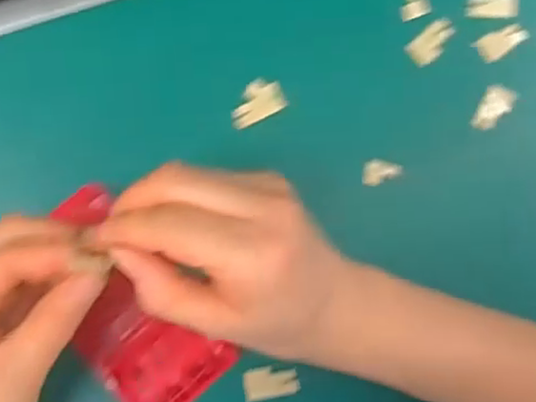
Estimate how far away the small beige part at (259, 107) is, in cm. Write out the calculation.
Edges: (231, 117), (283, 91)
Actual size ≈ 3.3 cm
Size in the image = √((283 - 231)² + (117 - 91)²) = 58 px
Focal length ≈ 660 px
Distance from the camera = focal length · actual size / size in the image = 660 · 3.3 / 58 = 37.6 cm
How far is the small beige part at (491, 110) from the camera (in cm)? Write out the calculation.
Edges: (504, 86), (481, 130)
Actual size ≈ 3.0 cm
Size in the image = √((504 - 481)² + (130 - 86)²) = 50 px
Distance from the camera = focal length · actual size / size in the image = 660 · 3.0 / 50 = 39.6 cm
